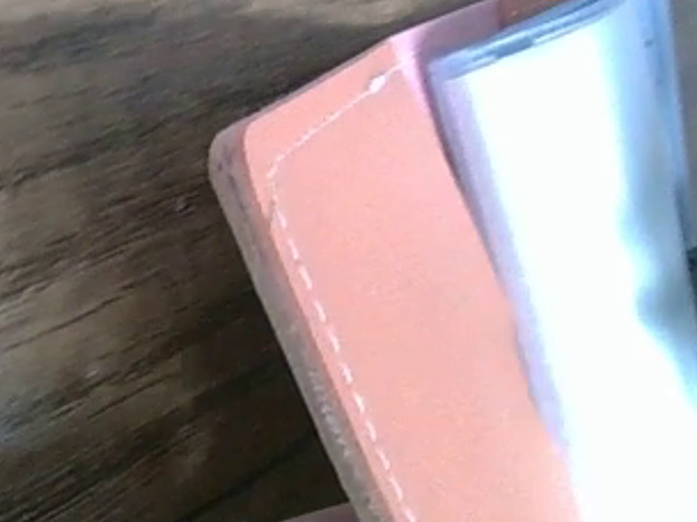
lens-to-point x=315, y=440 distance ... 5 in
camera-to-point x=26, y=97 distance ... 4 in
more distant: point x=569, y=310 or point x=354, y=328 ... Point x=569, y=310
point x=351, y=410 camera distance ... 3 in
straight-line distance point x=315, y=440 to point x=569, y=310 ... 2 in
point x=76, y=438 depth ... 4 in
